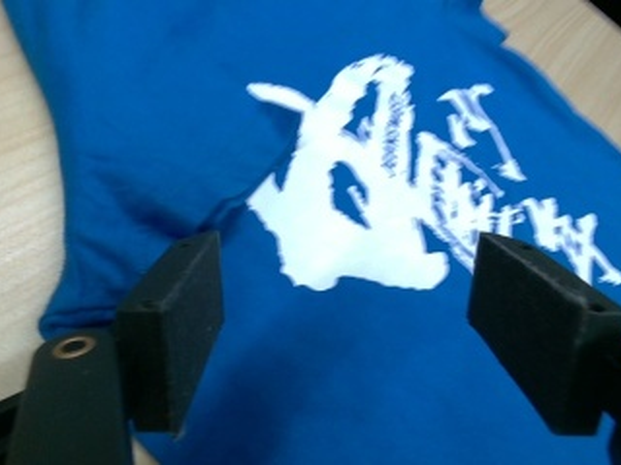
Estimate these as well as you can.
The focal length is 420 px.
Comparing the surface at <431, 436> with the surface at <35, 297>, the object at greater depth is the surface at <431, 436>.
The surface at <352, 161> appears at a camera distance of 7.6 inches.
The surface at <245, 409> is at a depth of 5.0 inches.
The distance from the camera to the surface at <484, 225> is 8.1 inches.
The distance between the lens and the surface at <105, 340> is 2.6 inches.
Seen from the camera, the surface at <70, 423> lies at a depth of 2.0 inches.
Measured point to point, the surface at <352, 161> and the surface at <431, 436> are 4.6 inches apart.
